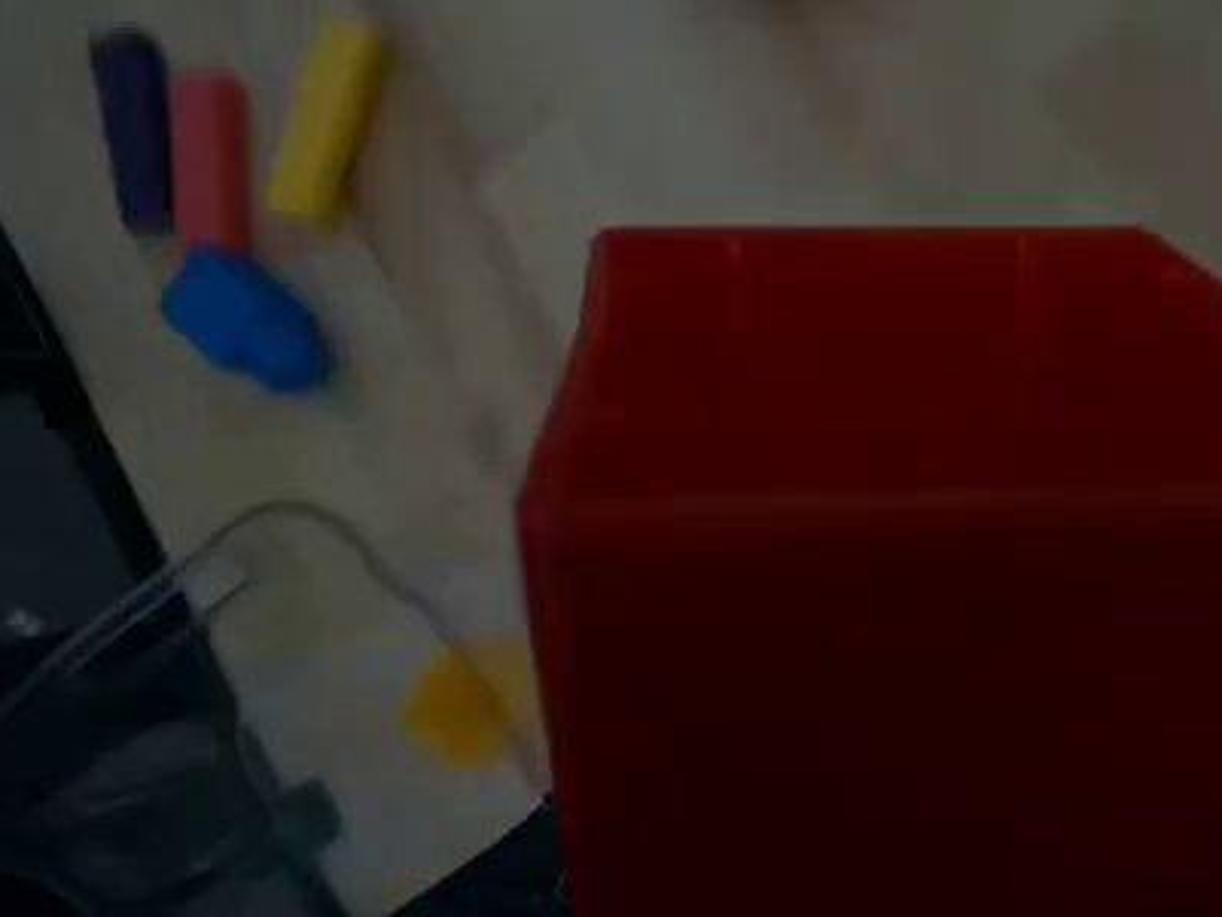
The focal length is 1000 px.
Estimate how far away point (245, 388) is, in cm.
40.4
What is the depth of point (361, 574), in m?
0.394
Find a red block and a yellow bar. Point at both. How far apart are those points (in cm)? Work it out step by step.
Red block: at (205, 95), depth ≈ 38.4 cm
Yellow bar: at (339, 80), depth ≈ 36.7 cm
Gap in the image plane ≈ 6.0 cm
Depth gap = 38.4 - 36.7 = 1.7 cm
Straight-line distance = √(gap in the image plane² + depth gap²) = √(6.0² + 1.7²) = 6.2 cm
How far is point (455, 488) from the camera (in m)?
0.380
